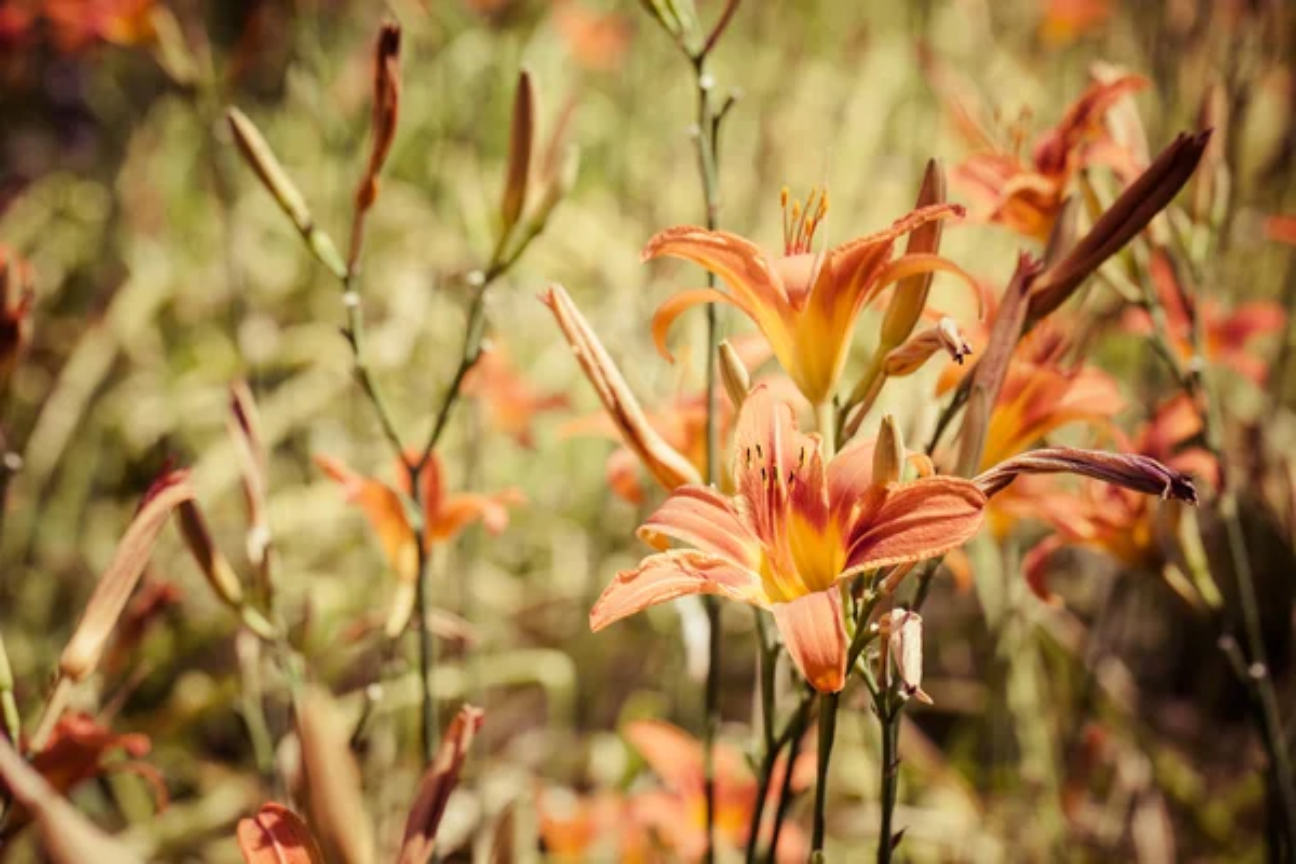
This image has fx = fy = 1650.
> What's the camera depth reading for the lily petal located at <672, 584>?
38.8 cm.
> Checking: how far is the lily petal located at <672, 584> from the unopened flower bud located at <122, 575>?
15.1 cm.
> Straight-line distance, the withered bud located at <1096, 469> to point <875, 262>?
8.0 cm.
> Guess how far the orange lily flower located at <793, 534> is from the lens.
42.4 cm.
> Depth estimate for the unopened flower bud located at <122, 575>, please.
43.3 cm.
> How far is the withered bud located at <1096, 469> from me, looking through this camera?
38.2 cm.
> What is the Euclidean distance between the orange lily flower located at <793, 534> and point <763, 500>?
1.4 cm.
